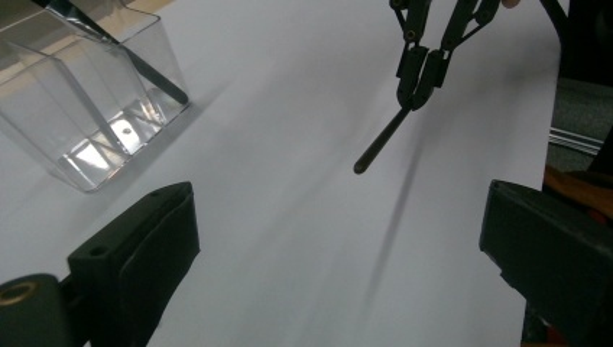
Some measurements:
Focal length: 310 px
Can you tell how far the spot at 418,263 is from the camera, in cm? around 20.8cm
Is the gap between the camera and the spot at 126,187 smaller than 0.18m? no
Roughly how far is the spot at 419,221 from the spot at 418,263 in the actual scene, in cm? around 3.2cm
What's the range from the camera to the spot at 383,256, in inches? around 8.4in
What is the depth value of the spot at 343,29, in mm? around 398mm
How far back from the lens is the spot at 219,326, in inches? around 7.4in
